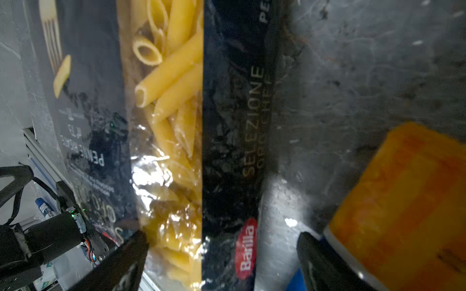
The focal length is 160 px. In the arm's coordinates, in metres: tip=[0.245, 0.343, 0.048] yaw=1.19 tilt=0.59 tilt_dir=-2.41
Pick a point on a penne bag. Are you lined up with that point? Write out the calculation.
Penne bag: pixel (157, 73)
Spot straight below the gripper: (221, 238)
Error right in the image ≈ -0.020 m
Error up in the image ≈ 0.082 m
Image right, in the arm's axes = (cos(yaw), sin(yaw)) = (cos(1.19), sin(1.19)) = (0.372, 0.928)
Image up, in the arm's axes = (-sin(yaw), cos(yaw)) = (-0.928, 0.372)
Move = error right × image right + error up × image up = -0.020 × (0.372, 0.928) + 0.082 × (-0.928, 0.372) = (-0.084, 0.012) m
Target = tip + move = (0.245, 0.343) + (-0.084, 0.012) = (0.161, 0.355) m
Length of the move = √((-0.084)² + 0.012²) = 0.085 m
Lined up (within 0.02 m)? 0.085 ≥ 0.02, so no
